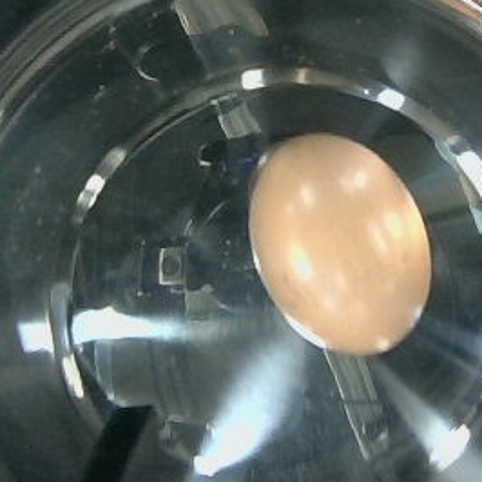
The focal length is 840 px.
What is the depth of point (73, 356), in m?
0.237
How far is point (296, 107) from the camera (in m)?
0.243
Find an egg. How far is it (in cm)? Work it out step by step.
Pixel: (341, 245)
Opposite edges: (315, 134), (365, 353)
Size in pixels = sqrt((365 - 315)**2 + (353 - 134)**2) = 225 px
Real size ~ 6.5 cm
Distance = focal length * real size / size in pixels = 840 * 6.5 / 225 = 24.3 cm
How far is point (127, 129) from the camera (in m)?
0.239
